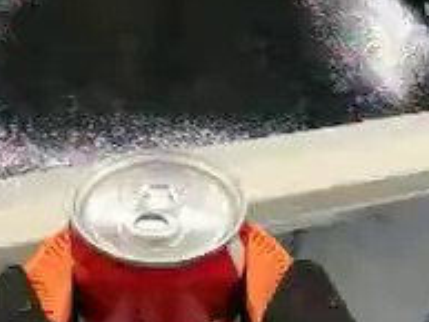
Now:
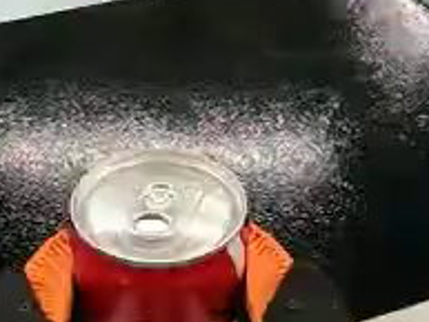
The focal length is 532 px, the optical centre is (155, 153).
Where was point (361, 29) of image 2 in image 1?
out of view
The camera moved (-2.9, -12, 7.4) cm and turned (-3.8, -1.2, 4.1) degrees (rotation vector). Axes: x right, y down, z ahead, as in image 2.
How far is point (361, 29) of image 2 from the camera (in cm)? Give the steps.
Match in image 1: out of view, so can't triangulate
Depth: about 43.6 cm
